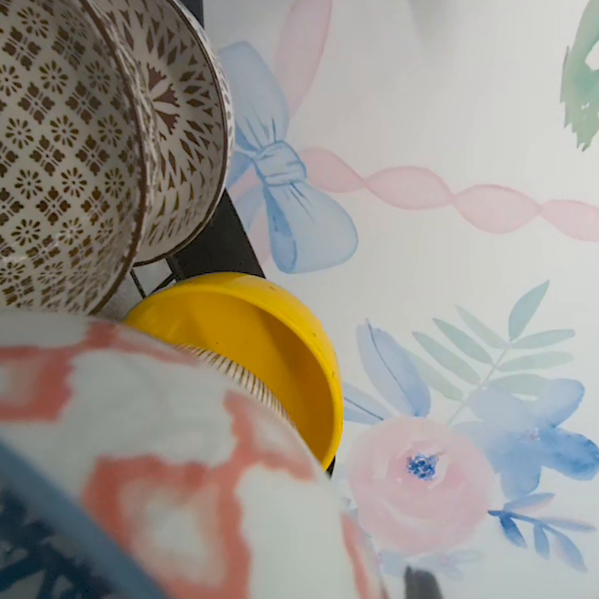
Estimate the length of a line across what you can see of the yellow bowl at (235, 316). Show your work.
Real size ≈ 8.7 cm
Edges: (175, 285), (342, 405)
Size in the image = sqrt((342 - 175)^2 + (405 - 285)^2) = 206 px
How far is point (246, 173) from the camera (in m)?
0.364
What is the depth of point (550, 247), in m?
0.366
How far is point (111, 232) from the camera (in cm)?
19.8
